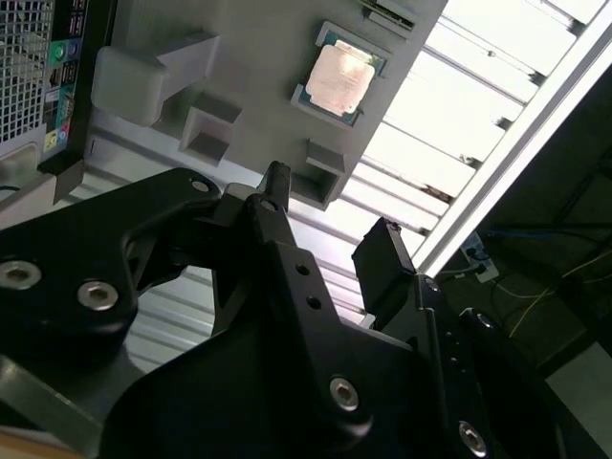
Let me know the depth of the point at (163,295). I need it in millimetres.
~427 millimeters

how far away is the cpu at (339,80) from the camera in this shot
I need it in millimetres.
~282 millimeters

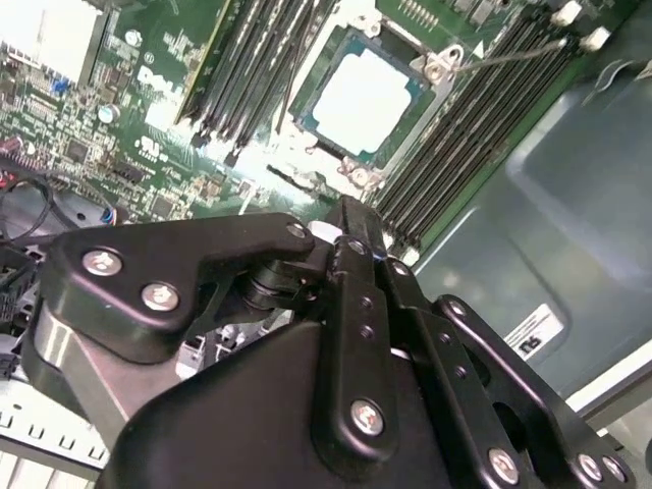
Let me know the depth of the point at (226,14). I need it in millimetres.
~183 millimeters

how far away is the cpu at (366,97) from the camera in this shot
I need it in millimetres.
~219 millimeters

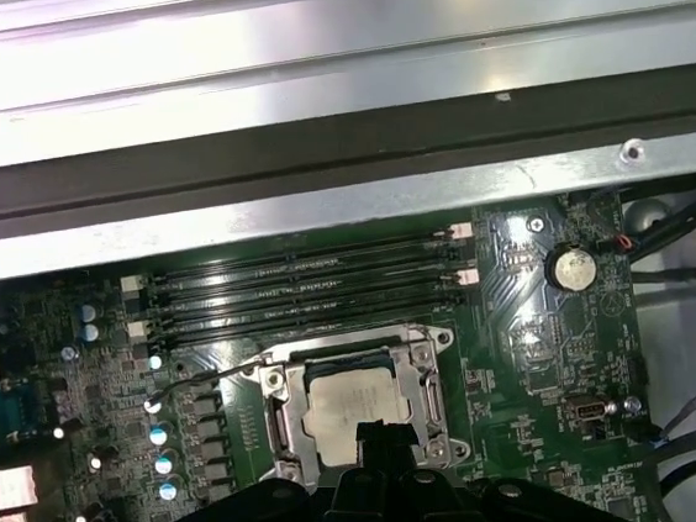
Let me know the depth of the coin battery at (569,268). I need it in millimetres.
~232 millimeters

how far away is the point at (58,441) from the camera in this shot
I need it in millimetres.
~233 millimeters

